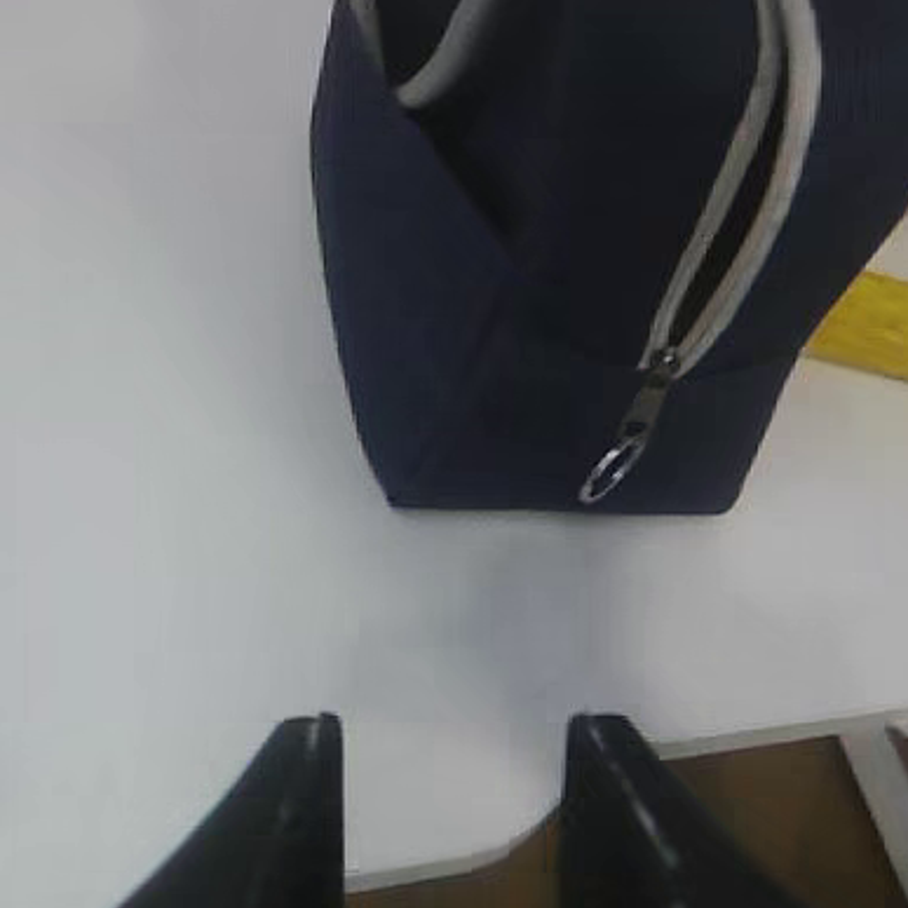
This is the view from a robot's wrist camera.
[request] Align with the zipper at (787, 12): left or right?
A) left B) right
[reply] B
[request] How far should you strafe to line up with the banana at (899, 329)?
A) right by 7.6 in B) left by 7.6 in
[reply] A
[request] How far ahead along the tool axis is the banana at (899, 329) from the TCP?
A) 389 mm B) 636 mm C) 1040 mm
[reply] A
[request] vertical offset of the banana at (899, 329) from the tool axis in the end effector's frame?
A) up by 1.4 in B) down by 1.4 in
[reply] B
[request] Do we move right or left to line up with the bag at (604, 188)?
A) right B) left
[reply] A
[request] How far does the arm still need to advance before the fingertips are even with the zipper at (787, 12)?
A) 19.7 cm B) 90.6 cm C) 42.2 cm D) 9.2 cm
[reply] A
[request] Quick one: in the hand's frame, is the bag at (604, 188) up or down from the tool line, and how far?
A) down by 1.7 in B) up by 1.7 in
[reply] B
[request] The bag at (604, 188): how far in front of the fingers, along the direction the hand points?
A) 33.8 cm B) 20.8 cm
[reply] B
